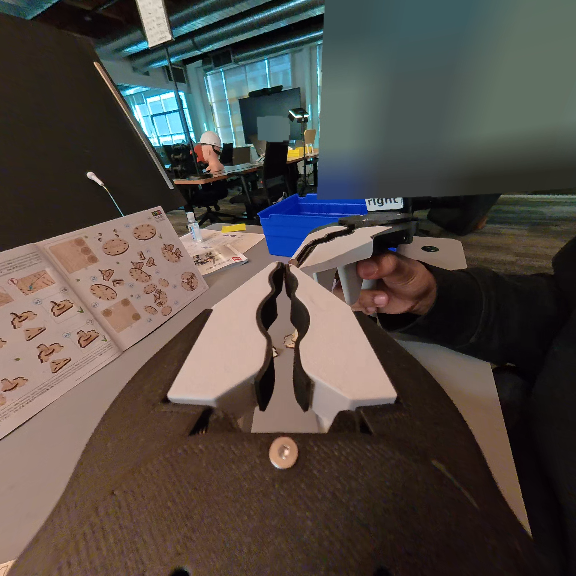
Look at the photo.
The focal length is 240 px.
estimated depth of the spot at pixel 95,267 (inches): 13
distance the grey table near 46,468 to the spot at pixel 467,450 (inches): 13
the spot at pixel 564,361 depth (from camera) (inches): 9
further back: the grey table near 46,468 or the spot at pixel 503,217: spot at pixel 503,217
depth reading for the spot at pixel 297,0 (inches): 149
